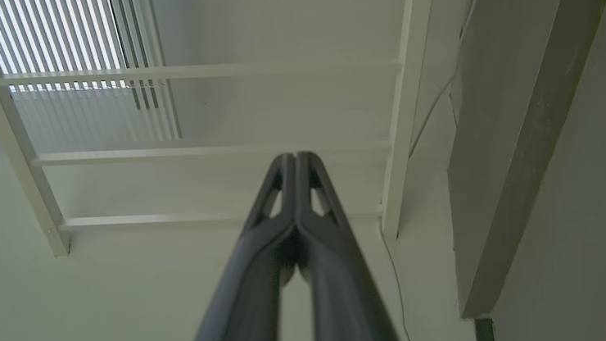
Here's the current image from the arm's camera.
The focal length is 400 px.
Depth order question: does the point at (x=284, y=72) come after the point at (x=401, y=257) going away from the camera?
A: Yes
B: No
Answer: B
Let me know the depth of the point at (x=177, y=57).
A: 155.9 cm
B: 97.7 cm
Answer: B
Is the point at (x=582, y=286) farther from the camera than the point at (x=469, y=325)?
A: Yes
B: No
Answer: B
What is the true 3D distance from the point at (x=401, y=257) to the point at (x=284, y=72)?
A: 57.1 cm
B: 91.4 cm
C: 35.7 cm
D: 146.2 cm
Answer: A
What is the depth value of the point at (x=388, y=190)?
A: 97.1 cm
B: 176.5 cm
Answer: A
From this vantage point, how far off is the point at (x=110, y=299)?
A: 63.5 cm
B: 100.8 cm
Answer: B
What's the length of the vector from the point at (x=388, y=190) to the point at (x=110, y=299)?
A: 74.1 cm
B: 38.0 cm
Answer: A
